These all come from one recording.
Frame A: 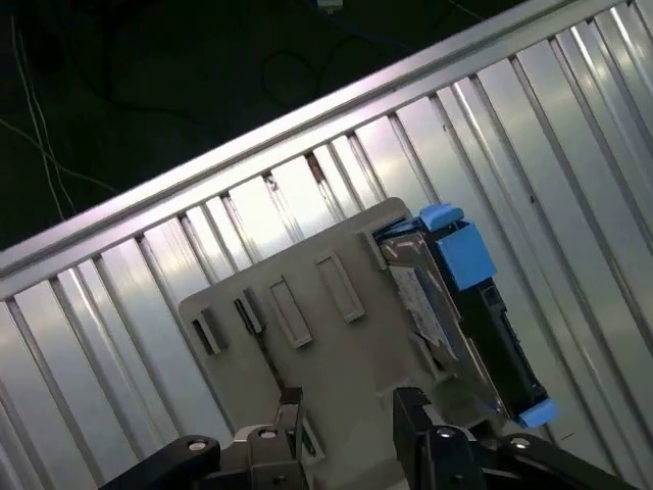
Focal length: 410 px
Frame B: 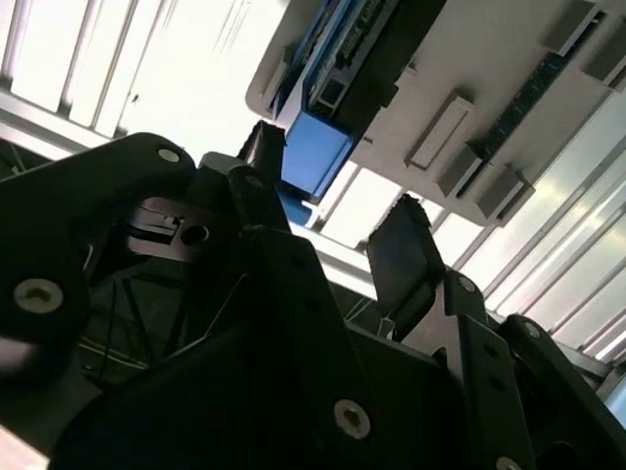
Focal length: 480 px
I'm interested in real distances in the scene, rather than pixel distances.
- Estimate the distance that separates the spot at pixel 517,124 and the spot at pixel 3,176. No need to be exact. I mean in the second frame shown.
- 133 cm.
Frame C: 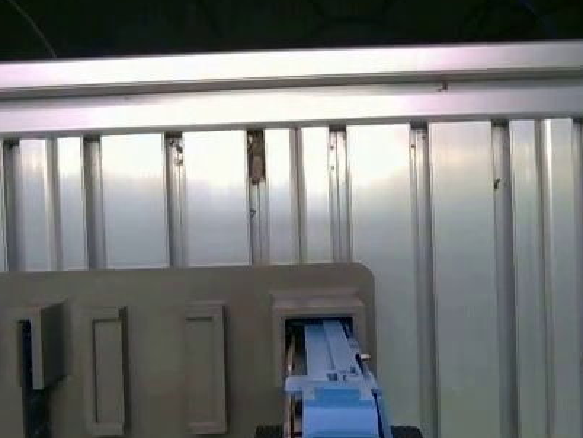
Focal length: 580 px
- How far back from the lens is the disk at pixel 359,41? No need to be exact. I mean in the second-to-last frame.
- 15 cm.
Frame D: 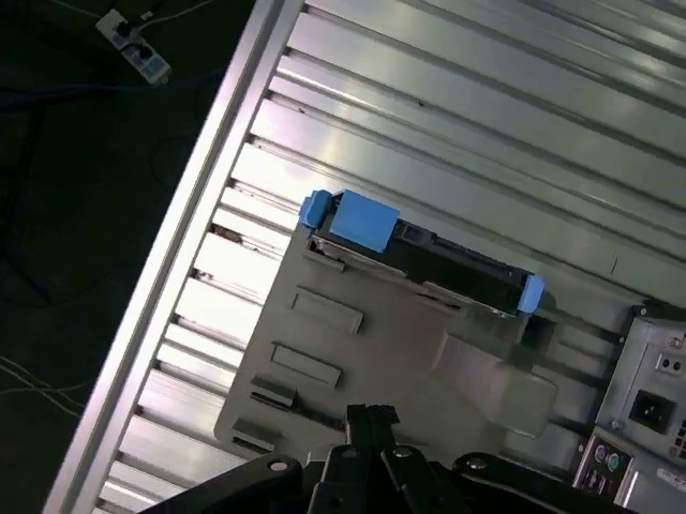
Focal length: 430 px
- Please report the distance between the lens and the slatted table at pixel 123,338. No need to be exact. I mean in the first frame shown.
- 34 cm.
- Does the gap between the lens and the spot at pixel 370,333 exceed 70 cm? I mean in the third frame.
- No.
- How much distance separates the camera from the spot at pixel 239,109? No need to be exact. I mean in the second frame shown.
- 32 cm.
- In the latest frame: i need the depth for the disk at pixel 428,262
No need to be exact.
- 19 cm.
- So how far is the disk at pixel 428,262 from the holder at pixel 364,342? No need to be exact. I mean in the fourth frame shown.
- 16 cm.
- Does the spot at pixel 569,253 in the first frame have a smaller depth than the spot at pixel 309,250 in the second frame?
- No.
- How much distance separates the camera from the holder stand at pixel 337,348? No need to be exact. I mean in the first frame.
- 33 cm.
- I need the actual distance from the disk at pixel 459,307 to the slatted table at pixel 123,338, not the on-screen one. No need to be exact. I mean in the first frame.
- 28 cm.
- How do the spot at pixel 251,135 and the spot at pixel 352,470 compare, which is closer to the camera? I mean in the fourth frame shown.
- The spot at pixel 352,470.
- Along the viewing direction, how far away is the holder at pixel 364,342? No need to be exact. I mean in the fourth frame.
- 33 cm.
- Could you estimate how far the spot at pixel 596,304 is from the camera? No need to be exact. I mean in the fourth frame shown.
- 35 cm.
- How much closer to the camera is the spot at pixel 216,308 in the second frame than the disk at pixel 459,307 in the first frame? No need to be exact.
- 9 cm.
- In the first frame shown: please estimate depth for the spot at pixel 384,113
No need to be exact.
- 35 cm.
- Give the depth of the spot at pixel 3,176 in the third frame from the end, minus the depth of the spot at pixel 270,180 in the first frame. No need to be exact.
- 88 cm.
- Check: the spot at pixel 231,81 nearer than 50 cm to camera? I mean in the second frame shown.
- Yes.
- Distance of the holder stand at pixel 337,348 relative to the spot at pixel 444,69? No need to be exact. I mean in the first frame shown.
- 26 cm.
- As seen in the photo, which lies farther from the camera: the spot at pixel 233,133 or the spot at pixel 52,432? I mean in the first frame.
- The spot at pixel 233,133.
